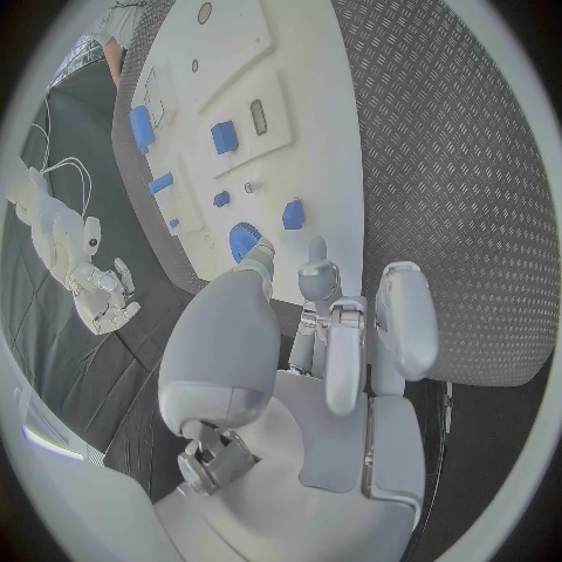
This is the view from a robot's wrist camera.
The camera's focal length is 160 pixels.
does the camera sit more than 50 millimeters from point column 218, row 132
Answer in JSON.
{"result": true}

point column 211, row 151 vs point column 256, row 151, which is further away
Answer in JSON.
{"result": "point column 211, row 151"}

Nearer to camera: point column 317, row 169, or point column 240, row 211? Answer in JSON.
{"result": "point column 317, row 169"}

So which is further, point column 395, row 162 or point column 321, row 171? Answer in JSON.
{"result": "point column 321, row 171"}

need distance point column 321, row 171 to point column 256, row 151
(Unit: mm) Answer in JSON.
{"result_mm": 60}

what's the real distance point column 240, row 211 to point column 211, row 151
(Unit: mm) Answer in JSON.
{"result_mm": 69}

